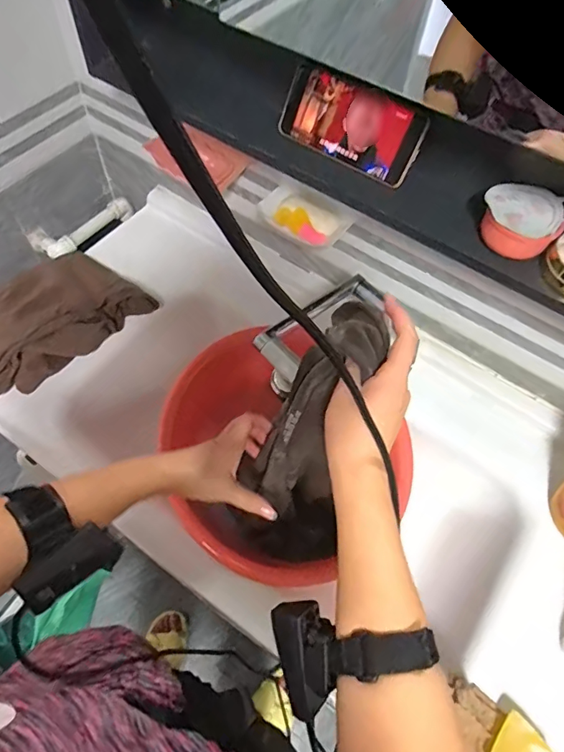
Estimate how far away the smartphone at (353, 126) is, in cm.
53.9
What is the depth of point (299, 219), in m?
0.66
